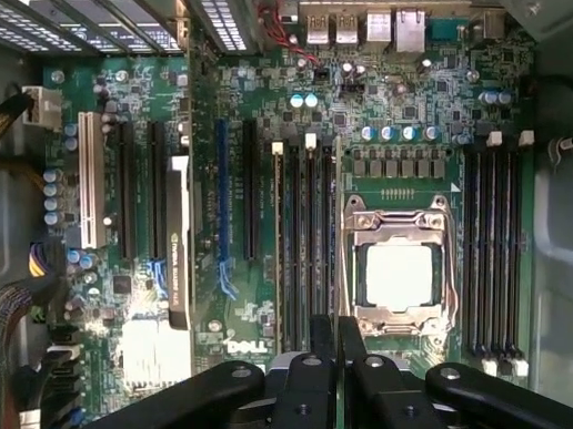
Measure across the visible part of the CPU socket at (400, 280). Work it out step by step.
Physical size ≈ 8.2 cm
Edges: (400, 211), (400, 334)
Size in pixels = 334 - 211 = 123 px
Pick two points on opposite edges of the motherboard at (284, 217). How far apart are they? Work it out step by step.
Physical size ≈ 31.8 cm
Edges: (49, 229), (530, 206)
Size in pixels = √((530 - 49)² + (229 - 206)²) = 482 px
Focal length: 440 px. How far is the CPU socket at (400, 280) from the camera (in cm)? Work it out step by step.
Distance = focal length × physical size / size in pixels = 440 × 8.2 / 123 = 29.3 cm
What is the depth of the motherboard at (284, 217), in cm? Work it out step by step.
Distance = focal length × physical size / size in pixels = 440 × 31.8 / 482 = 29.0 cm
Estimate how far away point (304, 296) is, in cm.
28.7
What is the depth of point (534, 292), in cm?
29.1
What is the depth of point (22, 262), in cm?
27.1
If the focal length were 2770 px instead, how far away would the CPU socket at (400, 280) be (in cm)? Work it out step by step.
Distance = focal length × physical size / size in pixels = 2770 × 8.2 / 123 = 184.7 cm
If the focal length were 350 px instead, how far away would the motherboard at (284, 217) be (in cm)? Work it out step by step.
Distance = focal length × physical size / size in pixels = 350 × 31.8 / 482 = 23.1 cm
